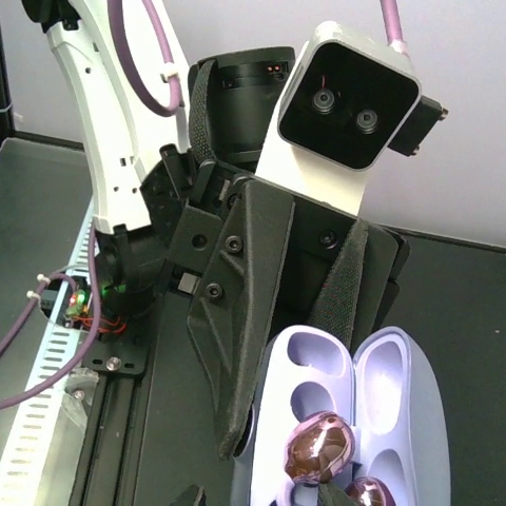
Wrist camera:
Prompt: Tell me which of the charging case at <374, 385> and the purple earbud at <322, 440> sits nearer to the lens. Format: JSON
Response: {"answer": "purple earbud"}

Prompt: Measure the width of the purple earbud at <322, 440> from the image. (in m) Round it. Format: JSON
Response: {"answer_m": 0.02}

